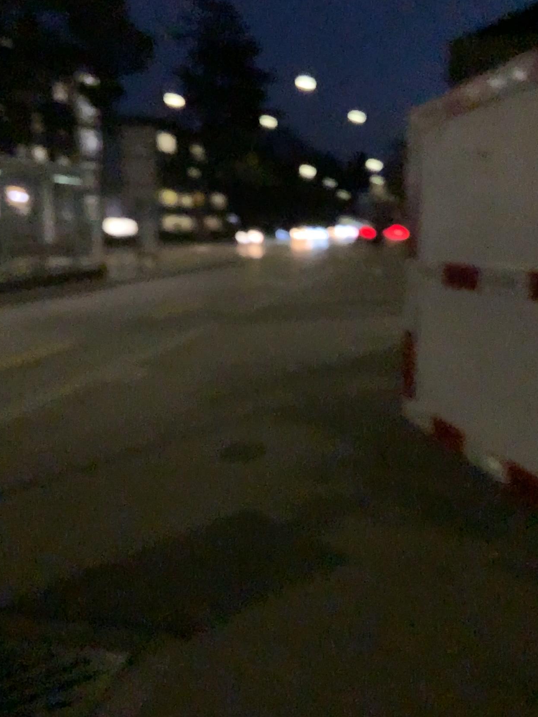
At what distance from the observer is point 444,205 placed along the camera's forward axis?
4295 mm

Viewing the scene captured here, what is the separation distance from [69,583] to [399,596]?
1.26 m

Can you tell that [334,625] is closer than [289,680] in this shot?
No

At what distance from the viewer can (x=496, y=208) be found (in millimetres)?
3676

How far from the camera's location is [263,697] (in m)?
2.08

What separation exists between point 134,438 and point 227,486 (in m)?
1.07

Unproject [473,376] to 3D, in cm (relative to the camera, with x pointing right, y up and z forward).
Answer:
(118, -10, 404)

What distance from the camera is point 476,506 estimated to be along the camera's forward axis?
11.2 ft

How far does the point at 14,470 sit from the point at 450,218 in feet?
9.70

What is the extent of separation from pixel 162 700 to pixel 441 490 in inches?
78.3

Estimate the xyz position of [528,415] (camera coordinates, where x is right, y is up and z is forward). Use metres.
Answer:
(1.27, -0.28, 3.45)

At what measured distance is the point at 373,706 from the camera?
2.02 m

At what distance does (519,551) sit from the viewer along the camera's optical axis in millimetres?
2930

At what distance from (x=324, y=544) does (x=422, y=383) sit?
2054 millimetres

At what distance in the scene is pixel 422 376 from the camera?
15.9 ft

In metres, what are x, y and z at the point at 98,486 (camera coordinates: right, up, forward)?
(-0.90, -0.68, 3.76)

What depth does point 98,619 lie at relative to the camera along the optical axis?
99.2 inches

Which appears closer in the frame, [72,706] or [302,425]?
[72,706]

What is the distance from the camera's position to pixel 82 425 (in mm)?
4921

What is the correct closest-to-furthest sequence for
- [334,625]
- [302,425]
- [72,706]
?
[72,706] → [334,625] → [302,425]

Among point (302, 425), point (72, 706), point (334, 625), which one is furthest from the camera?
point (302, 425)

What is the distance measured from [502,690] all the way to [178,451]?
2.59m

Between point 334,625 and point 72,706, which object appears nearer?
point 72,706
